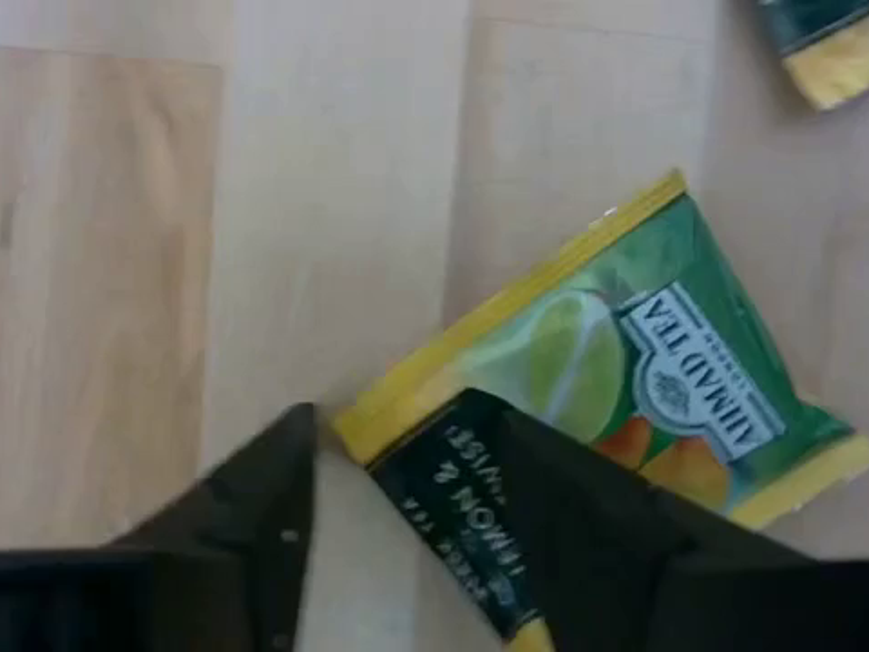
To line the gripper up with the green-yellow sachet @ (611, 408) in its own frame, it must move 0.6cm up.
From the hand's current position, the green-yellow sachet @ (611, 408) is to the right.
